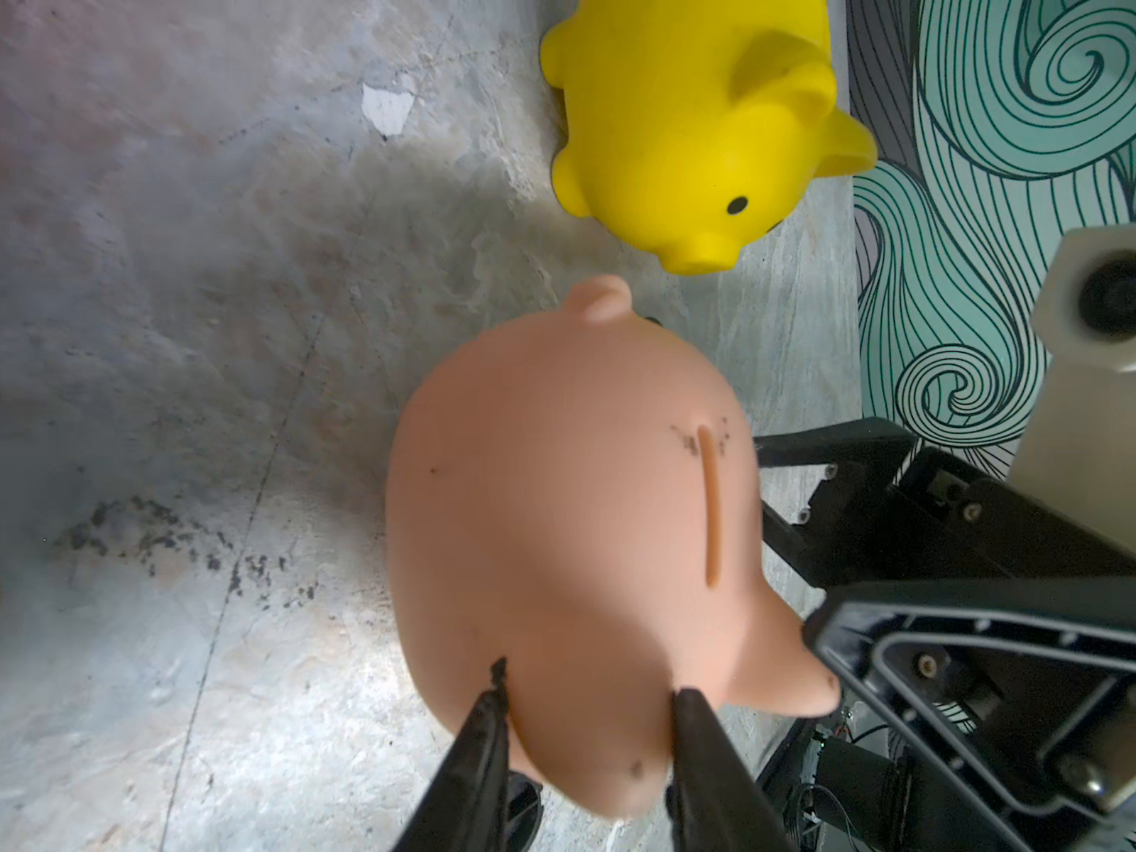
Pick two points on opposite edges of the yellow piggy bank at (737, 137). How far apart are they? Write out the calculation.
Actual span ≈ 11.8 cm
Edges: (569, 137), (872, 137)
Apparent span = 872 − 569 = 303 px
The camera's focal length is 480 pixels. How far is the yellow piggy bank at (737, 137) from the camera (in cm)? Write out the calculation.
Distance = focal length × actual span ÷ apparent span = 480 × 11.8 ÷ 303 = 18.7 cm
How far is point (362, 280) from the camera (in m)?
0.153
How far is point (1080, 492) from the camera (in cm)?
14.4
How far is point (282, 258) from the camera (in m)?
0.137
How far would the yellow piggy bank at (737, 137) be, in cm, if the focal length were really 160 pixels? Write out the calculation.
Distance = focal length × actual span ÷ apparent span = 160 × 11.8 ÷ 303 = 6.2 cm
